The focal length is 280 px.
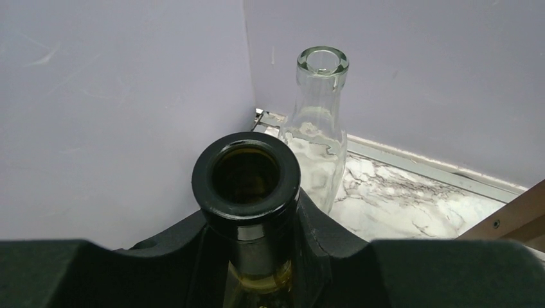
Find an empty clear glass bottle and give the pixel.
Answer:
(318, 128)

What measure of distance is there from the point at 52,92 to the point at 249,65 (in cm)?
30.0

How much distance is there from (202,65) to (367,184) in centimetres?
27.7

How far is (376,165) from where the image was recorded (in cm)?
42.5

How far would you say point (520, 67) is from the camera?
0.288 metres

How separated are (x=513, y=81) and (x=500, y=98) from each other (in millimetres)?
24

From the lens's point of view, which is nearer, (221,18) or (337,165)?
(337,165)

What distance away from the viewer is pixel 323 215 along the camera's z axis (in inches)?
3.97

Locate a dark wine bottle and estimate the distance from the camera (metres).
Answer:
[248,176], 0.101 metres

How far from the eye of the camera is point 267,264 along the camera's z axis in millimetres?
111

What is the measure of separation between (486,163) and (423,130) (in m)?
0.103

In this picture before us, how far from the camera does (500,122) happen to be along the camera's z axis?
343 millimetres

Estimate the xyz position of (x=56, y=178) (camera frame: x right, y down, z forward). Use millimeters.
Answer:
(-162, 15, 204)

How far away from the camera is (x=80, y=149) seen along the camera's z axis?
0.704 feet

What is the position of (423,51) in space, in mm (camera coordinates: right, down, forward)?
(171, -122, 318)

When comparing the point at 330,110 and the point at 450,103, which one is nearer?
the point at 330,110

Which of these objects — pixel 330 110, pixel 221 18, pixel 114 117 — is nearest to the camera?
pixel 330 110

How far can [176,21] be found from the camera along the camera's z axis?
0.267m

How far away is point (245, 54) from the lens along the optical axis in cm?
42.0
